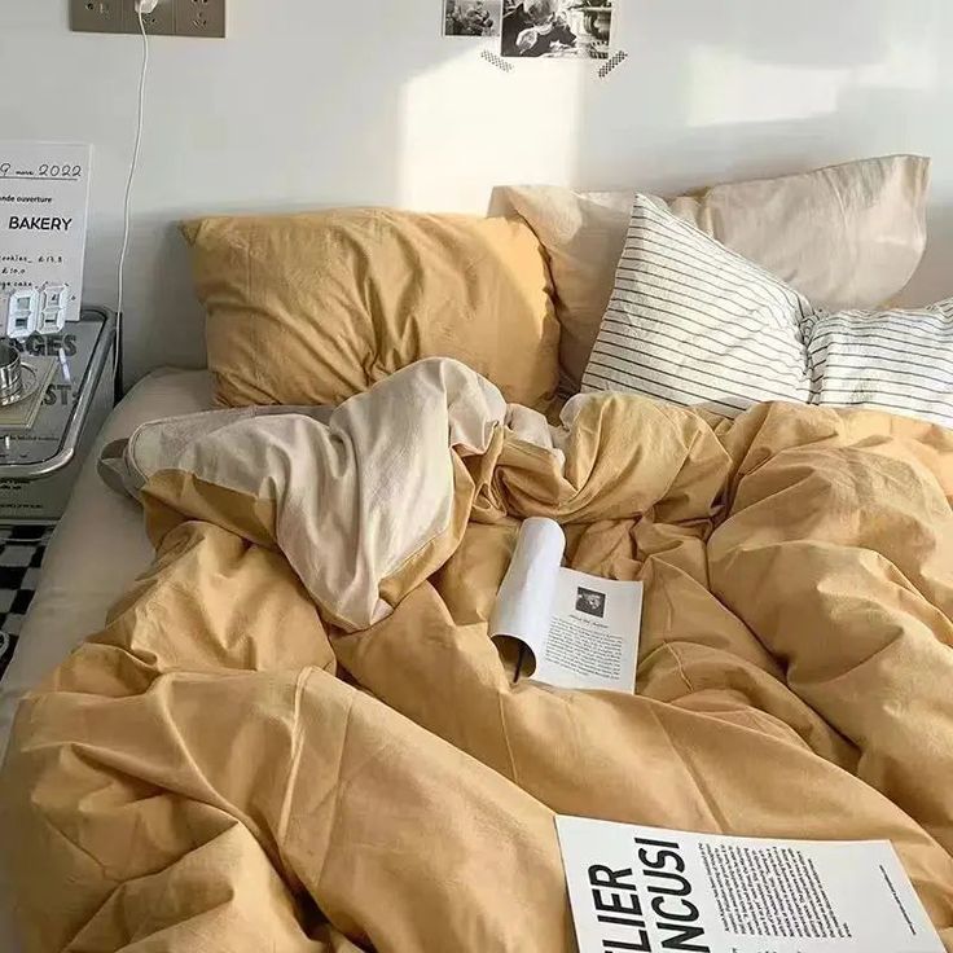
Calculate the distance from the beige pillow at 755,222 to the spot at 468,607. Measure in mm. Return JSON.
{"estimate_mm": 947}

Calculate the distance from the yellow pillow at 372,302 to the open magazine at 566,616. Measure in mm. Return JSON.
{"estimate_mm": 676}

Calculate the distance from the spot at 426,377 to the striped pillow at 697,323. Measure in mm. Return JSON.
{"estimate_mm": 496}

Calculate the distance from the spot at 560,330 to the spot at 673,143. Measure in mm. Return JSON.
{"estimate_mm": 372}

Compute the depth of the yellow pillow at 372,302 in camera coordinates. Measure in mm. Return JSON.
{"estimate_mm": 2924}

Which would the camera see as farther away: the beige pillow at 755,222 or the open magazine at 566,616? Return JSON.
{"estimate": "beige pillow"}

